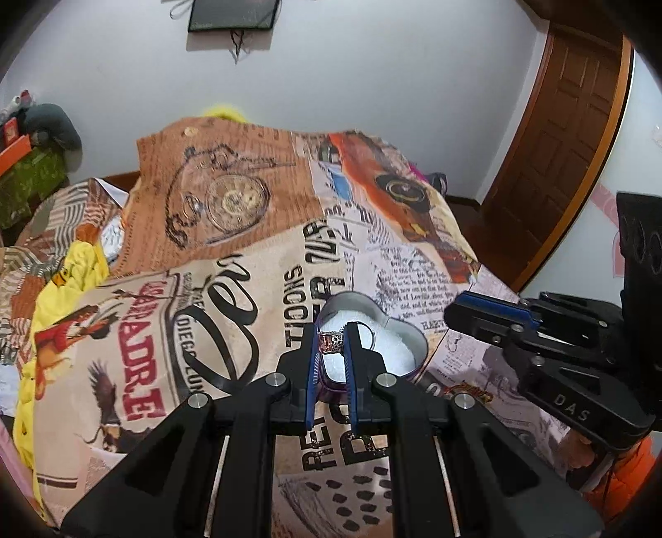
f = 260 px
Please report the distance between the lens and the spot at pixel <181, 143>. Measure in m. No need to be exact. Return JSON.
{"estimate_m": 0.41}

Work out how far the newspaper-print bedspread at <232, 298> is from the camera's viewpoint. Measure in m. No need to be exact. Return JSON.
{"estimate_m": 0.25}

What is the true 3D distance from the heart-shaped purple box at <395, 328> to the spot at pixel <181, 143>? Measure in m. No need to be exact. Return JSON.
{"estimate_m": 0.52}

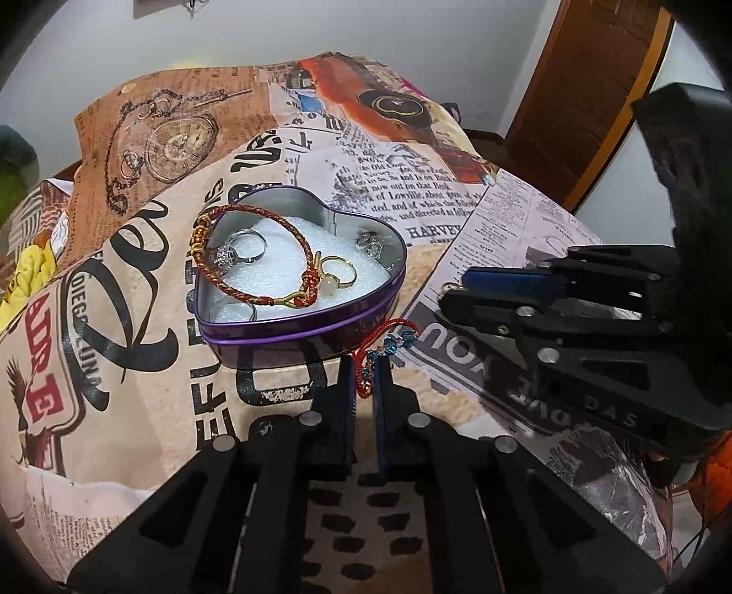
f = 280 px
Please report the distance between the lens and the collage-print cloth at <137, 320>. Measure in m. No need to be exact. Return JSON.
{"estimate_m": 0.13}

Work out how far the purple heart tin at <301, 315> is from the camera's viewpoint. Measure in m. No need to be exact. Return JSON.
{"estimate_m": 0.10}

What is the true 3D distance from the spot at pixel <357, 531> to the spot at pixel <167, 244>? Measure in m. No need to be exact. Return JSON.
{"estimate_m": 0.21}

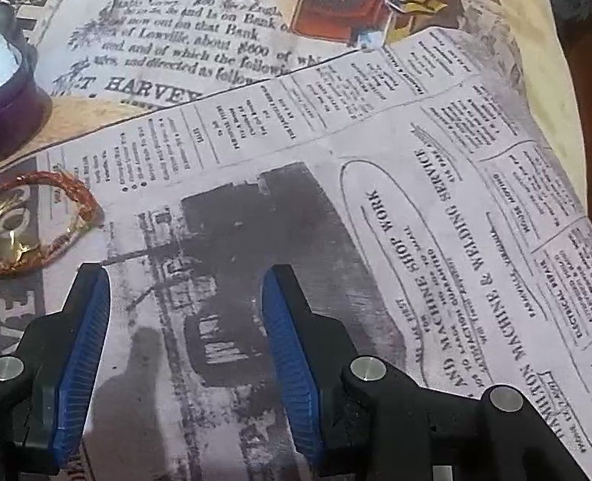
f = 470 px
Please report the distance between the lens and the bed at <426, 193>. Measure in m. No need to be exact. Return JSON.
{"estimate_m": 0.19}

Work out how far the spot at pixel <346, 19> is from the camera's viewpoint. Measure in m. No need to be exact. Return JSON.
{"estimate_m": 0.25}

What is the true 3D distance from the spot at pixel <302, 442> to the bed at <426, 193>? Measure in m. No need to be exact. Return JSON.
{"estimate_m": 0.13}

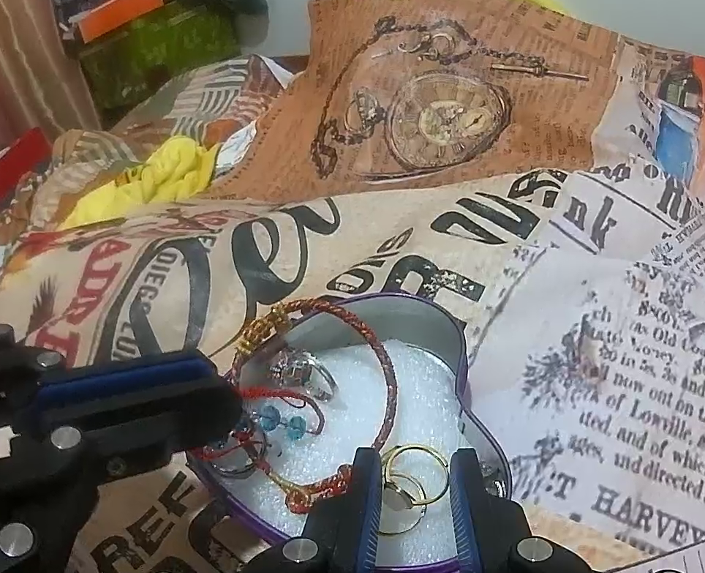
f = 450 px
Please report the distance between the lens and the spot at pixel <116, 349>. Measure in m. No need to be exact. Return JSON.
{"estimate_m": 0.22}

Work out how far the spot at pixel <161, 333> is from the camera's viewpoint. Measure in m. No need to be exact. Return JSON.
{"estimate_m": 0.22}

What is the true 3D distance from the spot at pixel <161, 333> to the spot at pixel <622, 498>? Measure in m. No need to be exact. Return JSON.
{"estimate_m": 0.22}

